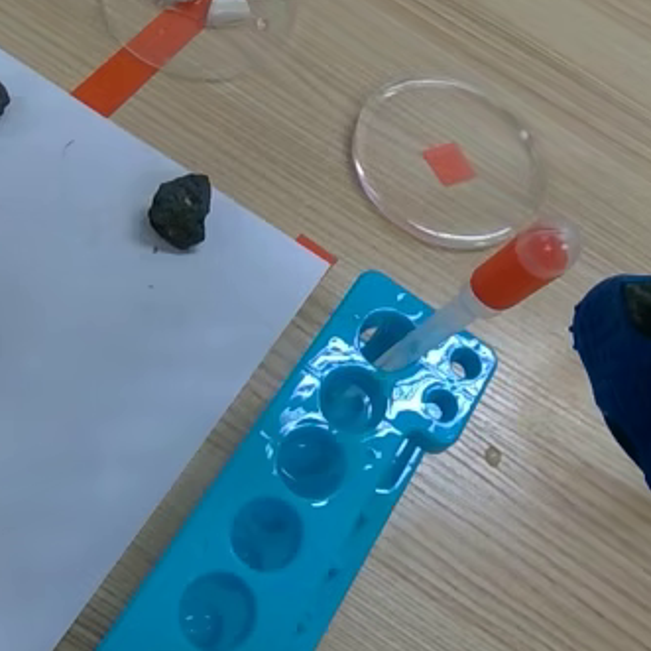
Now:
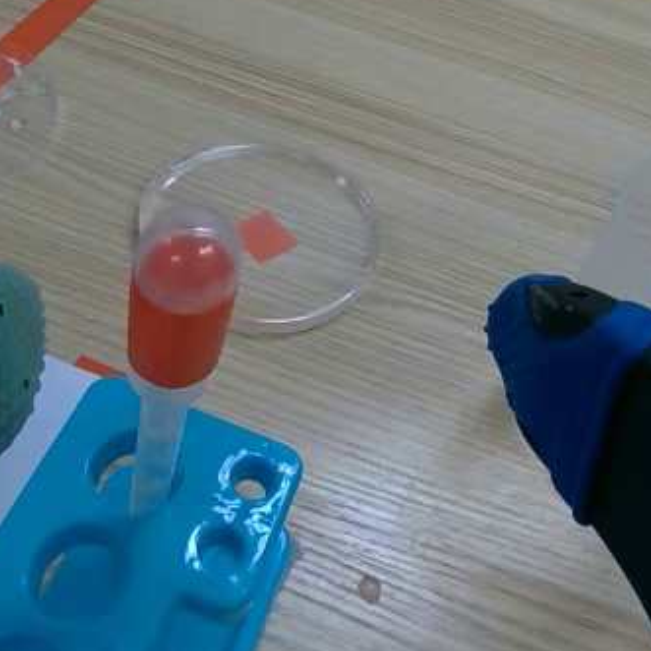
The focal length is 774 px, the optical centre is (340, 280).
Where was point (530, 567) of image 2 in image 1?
[611, 469]
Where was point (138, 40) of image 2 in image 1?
out of view
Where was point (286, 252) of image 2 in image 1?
[466, 181]
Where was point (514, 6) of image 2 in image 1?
out of view
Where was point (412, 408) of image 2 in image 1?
[545, 330]
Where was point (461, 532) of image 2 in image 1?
[566, 431]
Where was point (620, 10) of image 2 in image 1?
out of view
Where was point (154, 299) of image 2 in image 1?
[524, 266]
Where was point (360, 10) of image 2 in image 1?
out of view
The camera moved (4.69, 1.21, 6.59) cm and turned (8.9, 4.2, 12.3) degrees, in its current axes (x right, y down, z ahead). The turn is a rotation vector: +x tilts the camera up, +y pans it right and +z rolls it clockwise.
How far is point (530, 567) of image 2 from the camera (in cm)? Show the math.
Same point in image 1: (611, 469)
Lens distortion: small
Without the rotation = (611, 469) rotated by (-8.9, -4.2, -12.3) degrees = (607, 536)
Disparity in x = 607 − 530 = 77 px
Pixels from centre = 607 − 340 = 267 px
Depth = (focal length × move right − pixels from centre × move ahead) / disparity = (774 × 4.69 − 267 × 6.59) / 77 = (3630.06 − 1759.53) / 77 = 1870.53 / 77 = 24.3 cm
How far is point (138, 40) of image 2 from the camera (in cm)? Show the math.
Same point in image 1: out of view, so can't triangulate
Depth by eye ≈ 35.8 cm
